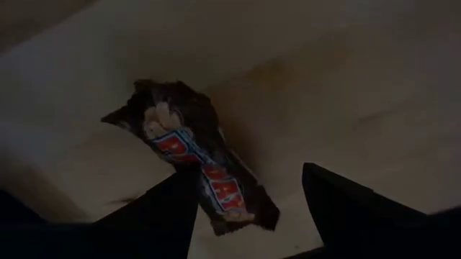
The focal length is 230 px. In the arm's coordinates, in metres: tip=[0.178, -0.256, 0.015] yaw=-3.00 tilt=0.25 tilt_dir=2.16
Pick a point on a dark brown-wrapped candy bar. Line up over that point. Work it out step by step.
Dark brown-wrapped candy bar: pixel (198, 162)
Spot straight below the gripper: (253, 172)
Error right in the picture ≈ -0.025 m
Error up in the picture ≈ 0.011 m
Picture right, in the arm's axes = (cos(yaw), sin(yaw)) = (cos(-3.00), sin(-3.00)) = (-0.990, -0.141)
Picture up, in the arm's axes = (-sin(yaw), cos(yaw)) = (0.141, -0.990)
Move = error right × picture right + error up × picture up = -0.025 × (-0.990, -0.141) + 0.011 × (0.141, -0.990) = (0.026, -0.007) m
Goal = tip + move = (0.178, -0.256) + (0.026, -0.007) = (0.204, -0.263) m
Distance to move = √(0.026² + (-0.007)²) = 0.027 m
Lined up before moving (within 0.02 m)? 0.027 ≥ 0.02, so no
